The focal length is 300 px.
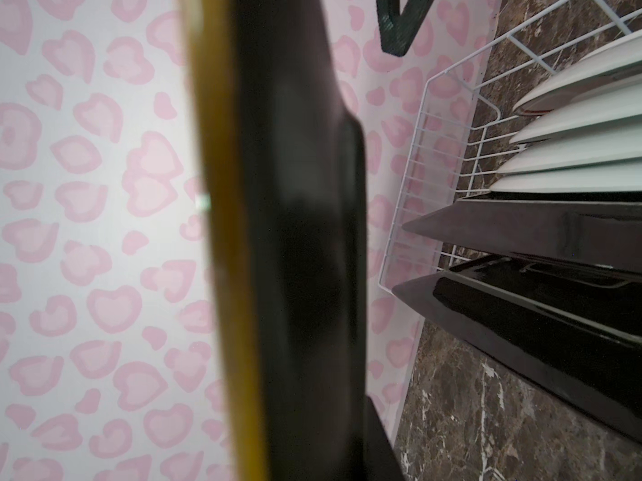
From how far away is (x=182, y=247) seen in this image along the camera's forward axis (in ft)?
1.62

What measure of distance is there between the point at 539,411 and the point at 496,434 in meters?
0.07

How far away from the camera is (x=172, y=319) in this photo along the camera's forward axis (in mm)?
498

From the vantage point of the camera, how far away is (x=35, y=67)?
43.5 cm

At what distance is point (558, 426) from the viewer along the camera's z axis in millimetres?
310

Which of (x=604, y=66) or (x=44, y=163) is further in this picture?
(x=44, y=163)

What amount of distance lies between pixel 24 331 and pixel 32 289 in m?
0.06

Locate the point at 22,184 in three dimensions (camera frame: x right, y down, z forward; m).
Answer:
(-0.415, -0.074, 0.443)

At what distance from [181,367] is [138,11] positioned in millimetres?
511

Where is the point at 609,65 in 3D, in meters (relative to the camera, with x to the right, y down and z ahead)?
(0.165, -0.094, 0.166)

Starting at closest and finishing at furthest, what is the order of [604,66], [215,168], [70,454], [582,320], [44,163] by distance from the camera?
[215,168]
[582,320]
[604,66]
[44,163]
[70,454]

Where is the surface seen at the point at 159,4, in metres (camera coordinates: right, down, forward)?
(-0.237, -0.327, 0.458)

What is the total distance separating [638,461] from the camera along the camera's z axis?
249 mm

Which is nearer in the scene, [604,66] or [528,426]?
[604,66]

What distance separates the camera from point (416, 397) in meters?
0.54

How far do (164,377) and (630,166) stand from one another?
59.1 cm

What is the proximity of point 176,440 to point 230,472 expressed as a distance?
0.10 metres

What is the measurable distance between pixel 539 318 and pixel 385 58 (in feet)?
1.67

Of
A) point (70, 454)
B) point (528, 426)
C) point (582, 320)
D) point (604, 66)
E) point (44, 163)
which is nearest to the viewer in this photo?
point (582, 320)

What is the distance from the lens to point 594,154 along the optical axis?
16.4 centimetres

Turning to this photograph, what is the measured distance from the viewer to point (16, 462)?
0.46m

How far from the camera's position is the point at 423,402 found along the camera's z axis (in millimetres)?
514
